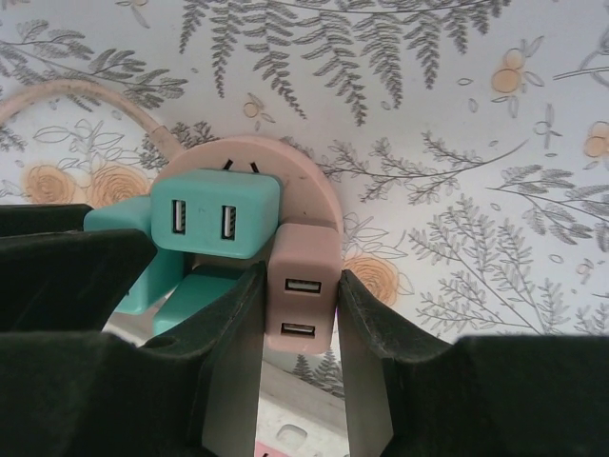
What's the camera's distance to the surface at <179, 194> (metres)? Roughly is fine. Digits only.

0.13

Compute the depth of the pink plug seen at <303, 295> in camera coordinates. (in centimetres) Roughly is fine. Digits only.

13

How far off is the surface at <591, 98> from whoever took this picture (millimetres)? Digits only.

180

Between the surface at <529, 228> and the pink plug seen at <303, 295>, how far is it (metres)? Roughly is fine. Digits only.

0.14

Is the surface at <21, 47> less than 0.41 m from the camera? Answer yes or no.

yes

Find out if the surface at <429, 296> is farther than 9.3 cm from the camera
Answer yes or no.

yes

